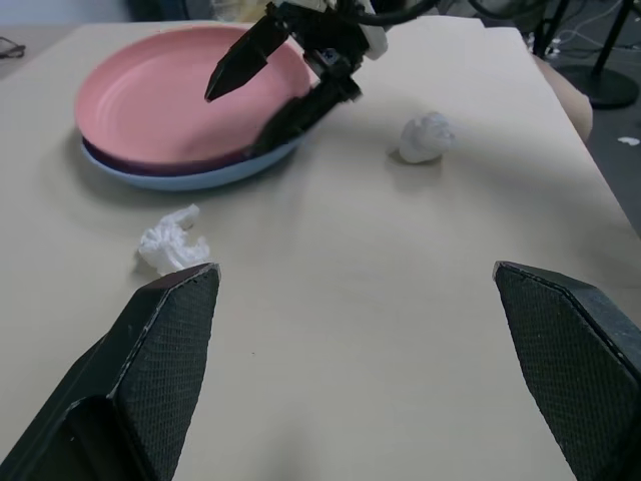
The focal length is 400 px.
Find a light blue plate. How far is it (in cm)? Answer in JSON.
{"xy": [230, 174], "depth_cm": 27.3}
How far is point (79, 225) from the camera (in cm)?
26.9
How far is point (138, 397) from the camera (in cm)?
6.0
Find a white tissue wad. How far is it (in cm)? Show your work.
Location: (426, 137)
Opposite edges: (398, 149), (448, 129)
Size in the image = sqrt((448 - 398)^2 + (149 - 129)^2) = 54 px
True size: about 3.9 cm
Distance = focal length * true size / size in the image = 400 * 3.9 / 54 = 28.9 cm
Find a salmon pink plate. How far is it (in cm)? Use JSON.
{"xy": [143, 112], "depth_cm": 34.8}
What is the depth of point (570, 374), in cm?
7.1
